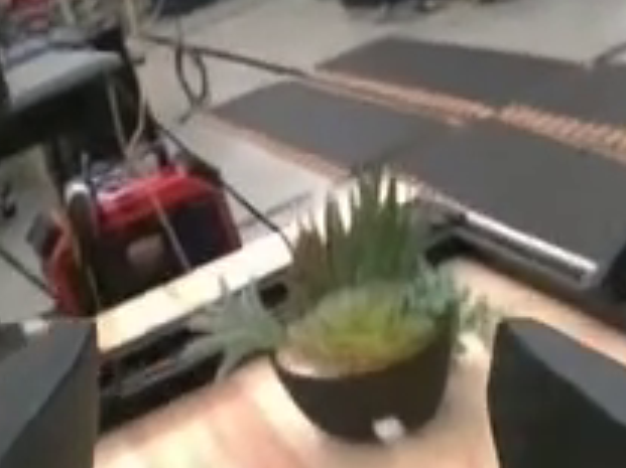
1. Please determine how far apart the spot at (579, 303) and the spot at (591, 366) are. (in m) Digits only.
0.54
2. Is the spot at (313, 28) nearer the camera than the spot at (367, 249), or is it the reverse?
spot at (367, 249)
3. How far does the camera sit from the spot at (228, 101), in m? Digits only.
4.51
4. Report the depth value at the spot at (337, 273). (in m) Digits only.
0.56
